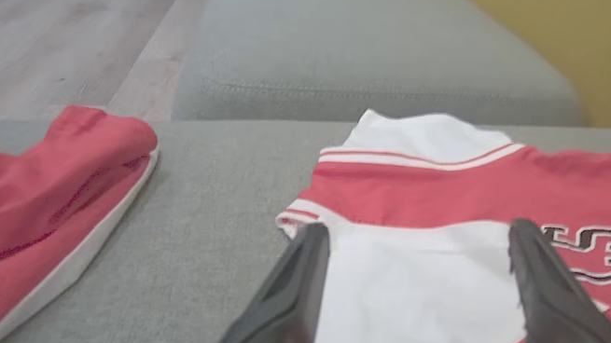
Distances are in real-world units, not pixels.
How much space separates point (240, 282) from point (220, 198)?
0.242ft

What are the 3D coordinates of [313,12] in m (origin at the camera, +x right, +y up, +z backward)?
(0.014, 0.232, -0.690)

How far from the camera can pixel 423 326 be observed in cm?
19.3

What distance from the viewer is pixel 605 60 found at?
0.600 metres

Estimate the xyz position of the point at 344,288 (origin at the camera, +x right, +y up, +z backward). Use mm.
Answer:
(18, -56, -216)

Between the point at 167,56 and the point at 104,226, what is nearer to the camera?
the point at 104,226

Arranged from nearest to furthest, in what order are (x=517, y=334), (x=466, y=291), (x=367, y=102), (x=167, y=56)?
(x=517, y=334) → (x=466, y=291) → (x=367, y=102) → (x=167, y=56)

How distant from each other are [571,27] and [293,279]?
0.781m

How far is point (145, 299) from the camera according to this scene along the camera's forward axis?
22.4 centimetres

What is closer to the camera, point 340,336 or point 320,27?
point 340,336

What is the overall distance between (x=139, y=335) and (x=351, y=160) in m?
0.157

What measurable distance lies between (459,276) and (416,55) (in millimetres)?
445

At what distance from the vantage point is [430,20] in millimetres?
721

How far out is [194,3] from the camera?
6.665ft

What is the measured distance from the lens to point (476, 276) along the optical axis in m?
0.216

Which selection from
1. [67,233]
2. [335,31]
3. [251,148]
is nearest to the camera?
[67,233]

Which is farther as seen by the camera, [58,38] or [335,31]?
[58,38]

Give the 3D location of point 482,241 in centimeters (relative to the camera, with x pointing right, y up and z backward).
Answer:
(9.7, -3.9, -23.7)

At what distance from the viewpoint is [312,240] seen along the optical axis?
0.101 meters

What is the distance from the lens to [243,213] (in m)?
0.276

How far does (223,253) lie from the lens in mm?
247

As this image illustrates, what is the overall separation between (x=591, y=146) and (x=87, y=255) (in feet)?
1.260

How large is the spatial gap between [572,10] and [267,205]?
2.217 feet
